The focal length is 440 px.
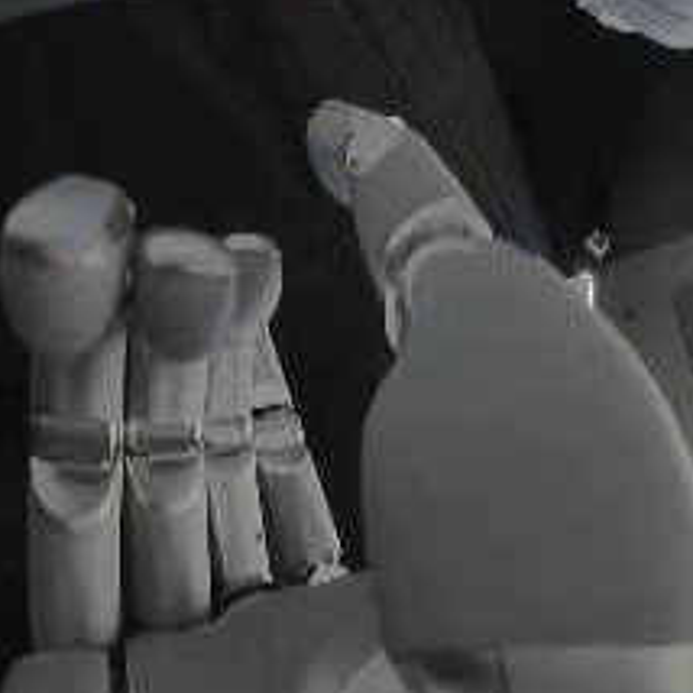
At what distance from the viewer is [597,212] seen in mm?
2668

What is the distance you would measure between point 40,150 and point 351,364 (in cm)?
78.8

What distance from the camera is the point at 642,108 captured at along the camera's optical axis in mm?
2197

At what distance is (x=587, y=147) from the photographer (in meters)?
2.485

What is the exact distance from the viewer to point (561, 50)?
226.5 cm

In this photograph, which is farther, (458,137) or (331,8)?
(458,137)

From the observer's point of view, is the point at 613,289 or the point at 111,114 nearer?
the point at 111,114

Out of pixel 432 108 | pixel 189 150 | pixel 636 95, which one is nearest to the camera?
pixel 189 150

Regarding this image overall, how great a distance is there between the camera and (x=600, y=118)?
2.359 meters

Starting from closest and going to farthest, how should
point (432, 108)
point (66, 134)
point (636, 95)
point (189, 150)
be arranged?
1. point (66, 134)
2. point (189, 150)
3. point (432, 108)
4. point (636, 95)

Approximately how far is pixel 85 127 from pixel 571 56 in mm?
2717

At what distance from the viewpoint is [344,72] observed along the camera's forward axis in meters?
1.225

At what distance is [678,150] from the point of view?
86.94 inches

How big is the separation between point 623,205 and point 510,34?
1195 mm

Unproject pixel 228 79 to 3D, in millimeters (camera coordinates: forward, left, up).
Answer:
(857, 257, 463)

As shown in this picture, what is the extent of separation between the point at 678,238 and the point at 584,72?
3.754 ft

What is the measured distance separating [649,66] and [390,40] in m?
1.808

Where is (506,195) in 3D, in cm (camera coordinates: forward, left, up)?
(240.0, -94.2, 70.5)

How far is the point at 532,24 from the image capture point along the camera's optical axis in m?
2.257

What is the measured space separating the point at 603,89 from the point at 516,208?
33.85 inches

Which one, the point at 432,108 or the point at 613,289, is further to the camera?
the point at 613,289

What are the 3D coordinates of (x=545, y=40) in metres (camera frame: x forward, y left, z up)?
(2.279, -1.239, 1.512)

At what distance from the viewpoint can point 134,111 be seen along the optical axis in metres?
0.670
